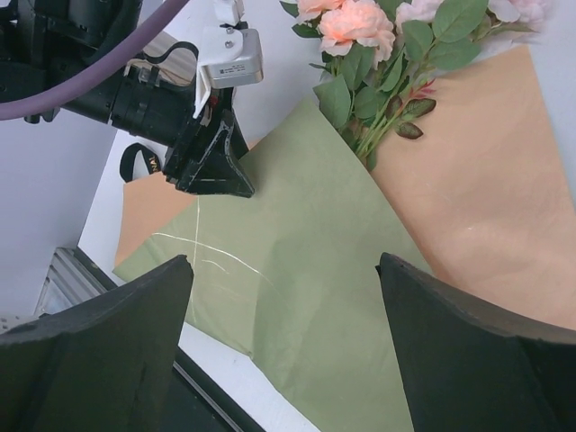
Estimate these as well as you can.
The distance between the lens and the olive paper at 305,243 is 40.2 centimetres.
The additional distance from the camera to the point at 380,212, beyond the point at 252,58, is 11.4 centimetres.
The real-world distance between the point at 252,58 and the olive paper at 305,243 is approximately 21.2 centimetres.
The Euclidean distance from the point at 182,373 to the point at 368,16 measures 50.5 centimetres.
